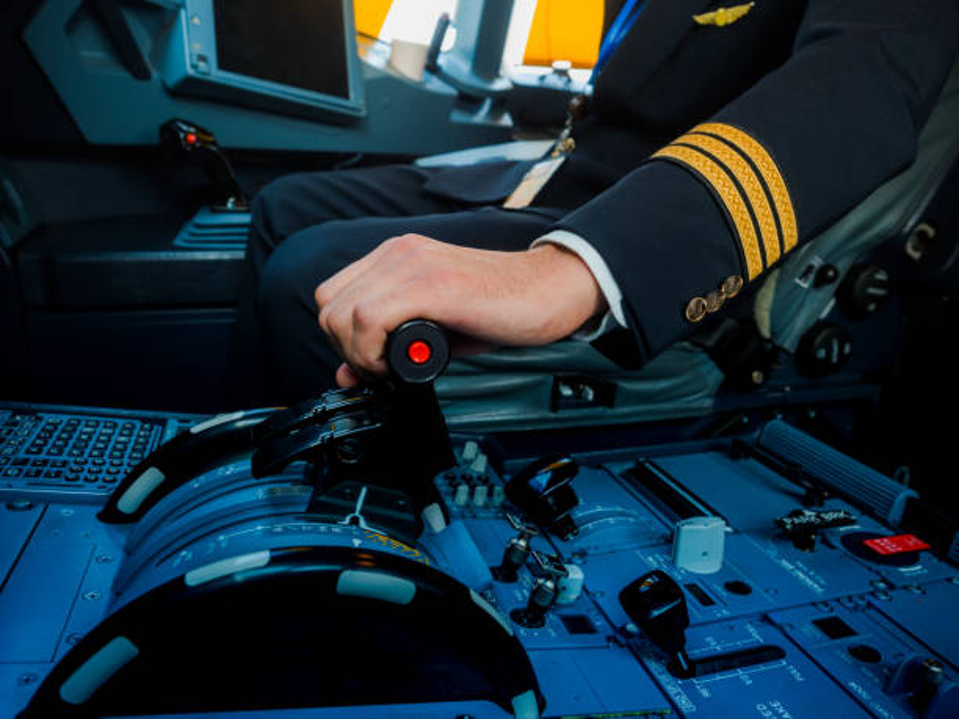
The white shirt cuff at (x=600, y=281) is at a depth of 21.4 inches.
